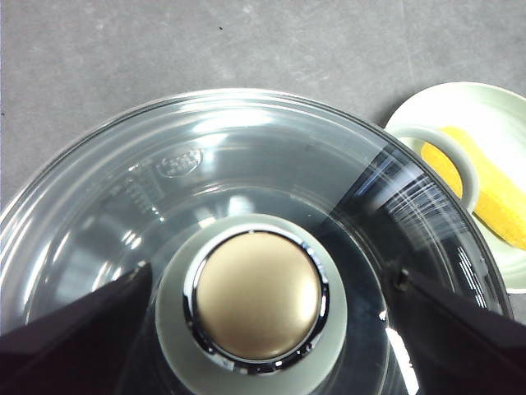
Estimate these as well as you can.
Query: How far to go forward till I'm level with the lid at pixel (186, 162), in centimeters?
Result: ~7.8 cm
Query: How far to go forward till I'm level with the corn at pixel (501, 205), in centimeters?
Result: ~19.4 cm
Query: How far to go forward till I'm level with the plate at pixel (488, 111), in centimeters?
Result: ~28.6 cm
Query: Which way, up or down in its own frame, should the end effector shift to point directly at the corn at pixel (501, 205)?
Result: down
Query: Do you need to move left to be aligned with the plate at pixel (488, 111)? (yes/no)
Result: no
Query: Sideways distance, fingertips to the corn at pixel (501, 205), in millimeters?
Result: right 206 mm
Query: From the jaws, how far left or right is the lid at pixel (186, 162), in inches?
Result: left 1.7 in
